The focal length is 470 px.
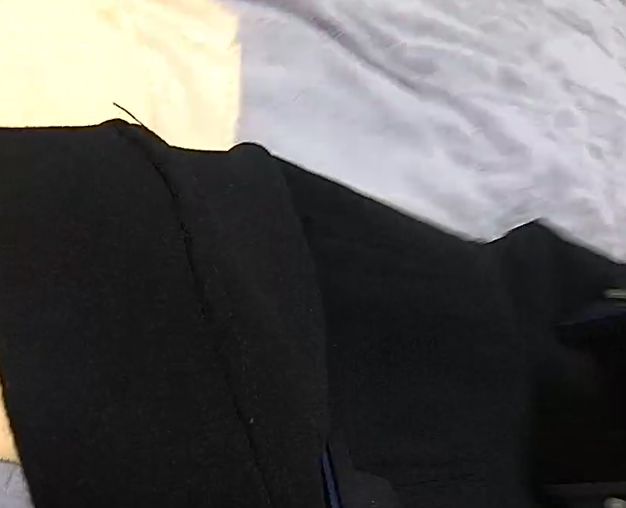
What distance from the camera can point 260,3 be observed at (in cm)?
39.4

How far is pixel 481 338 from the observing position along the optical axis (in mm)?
228

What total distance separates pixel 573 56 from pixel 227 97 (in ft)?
1.625

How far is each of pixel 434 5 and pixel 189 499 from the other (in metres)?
0.544

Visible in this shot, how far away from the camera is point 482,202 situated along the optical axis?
0.321m

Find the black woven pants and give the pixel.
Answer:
(153, 330)

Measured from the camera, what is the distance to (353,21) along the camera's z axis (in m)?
0.404

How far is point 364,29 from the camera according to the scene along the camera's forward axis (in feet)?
1.327

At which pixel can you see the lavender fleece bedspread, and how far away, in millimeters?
[456,62], 424 millimeters

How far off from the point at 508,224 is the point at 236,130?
0.197 m

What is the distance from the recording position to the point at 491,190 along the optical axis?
331 millimetres

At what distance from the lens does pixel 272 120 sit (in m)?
0.310

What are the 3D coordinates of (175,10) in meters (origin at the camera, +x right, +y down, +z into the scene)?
(-0.112, -0.215, 0.358)

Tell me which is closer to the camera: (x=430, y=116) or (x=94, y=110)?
(x=94, y=110)

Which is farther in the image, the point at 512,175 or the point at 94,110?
the point at 512,175

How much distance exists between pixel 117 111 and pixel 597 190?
1.308 ft

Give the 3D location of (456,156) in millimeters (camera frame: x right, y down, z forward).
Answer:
(109, -75, 342)

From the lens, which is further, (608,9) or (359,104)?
(608,9)

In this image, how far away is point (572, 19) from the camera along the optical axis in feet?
1.991
